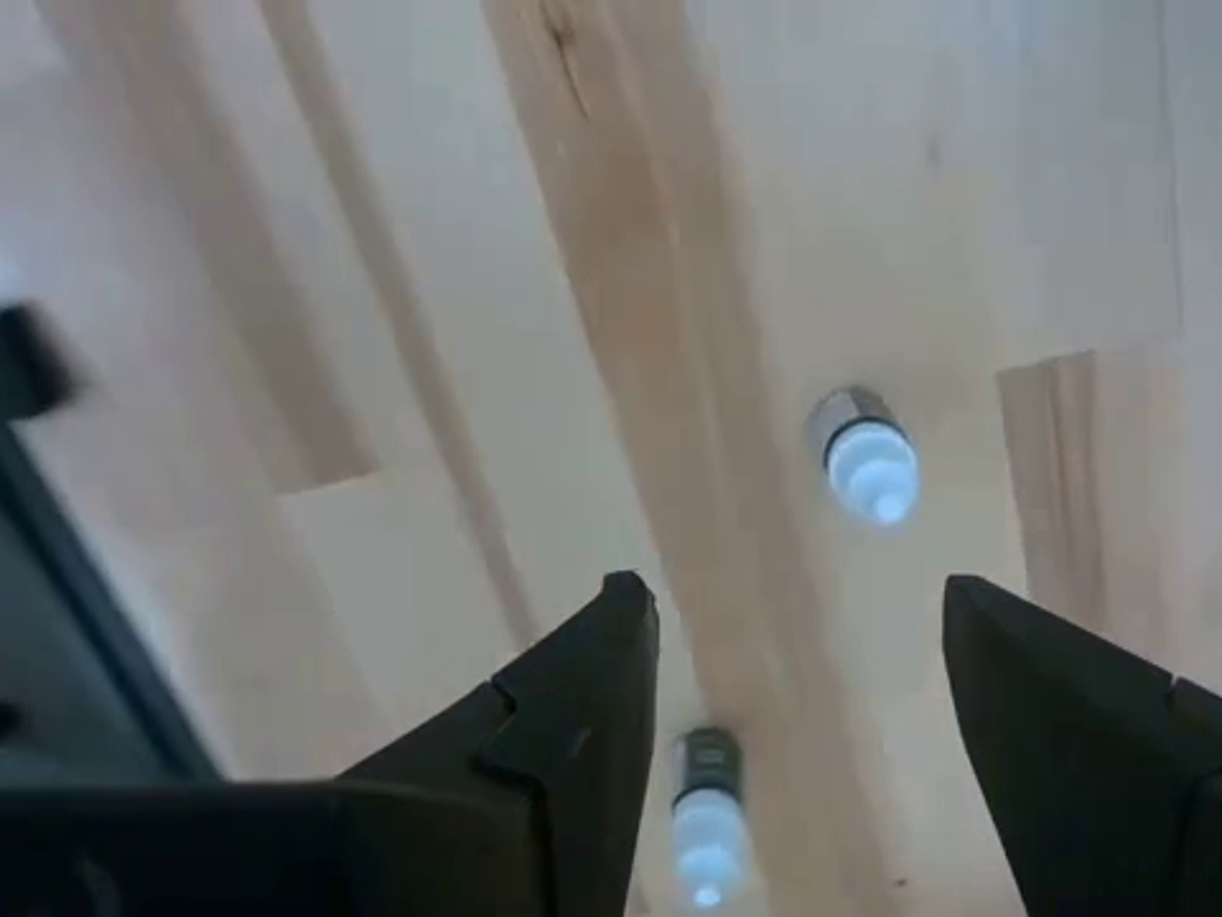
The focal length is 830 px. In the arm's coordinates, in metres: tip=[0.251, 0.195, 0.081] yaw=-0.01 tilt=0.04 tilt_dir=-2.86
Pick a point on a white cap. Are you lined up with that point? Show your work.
White cap: at (869, 462)
Going straight down, the gripper lands at: (786, 396)
Gap right in the picture ≈ 0.016 m
Gap up in the picture ≈ -0.002 m
Picture right, in the arm's axes = (cos(yaw), sin(yaw)) = (cos(-0.01), sin(-0.01)) = (1.000, -0.010)
Picture up, in the arm's axes = (-sin(yaw), cos(yaw)) = (0.010, 1.000)
Move = gap right × picture right + gap up × picture up = 0.016 × (1.000, -0.010) + (-0.002) × (0.010, 1.000) = (0.016, -0.002) m
Target = tip + move = (0.251, 0.195) + (0.016, -0.002) = (0.267, 0.193) m
Distance to move = √(0.016² + (-0.002)²) = 0.016 m
Lined up (within 0.02 m)? 0.016 < 0.02, so yes
